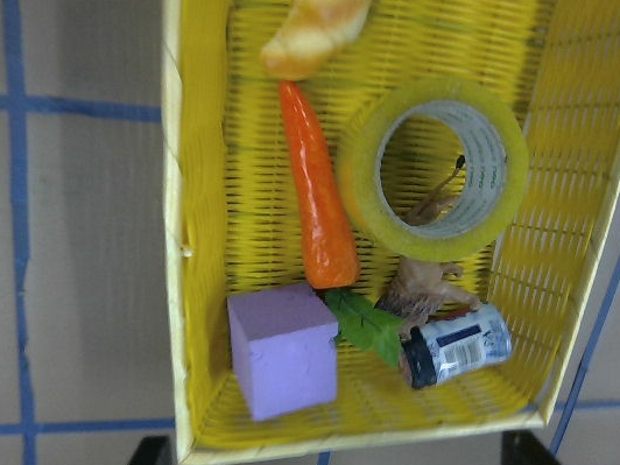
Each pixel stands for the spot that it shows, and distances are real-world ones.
pixel 416,282 / pixel 124,373 distance: 0.23 metres.
estimated depth of pixel 13,27: 0.31 metres.
pixel 124,373 distance from viewpoint: 0.40 metres.
pixel 493,86 z distance from camera: 0.38 metres.
pixel 222,265 distance to camera: 0.37 metres.
measured depth of pixel 416,282: 0.39 metres.
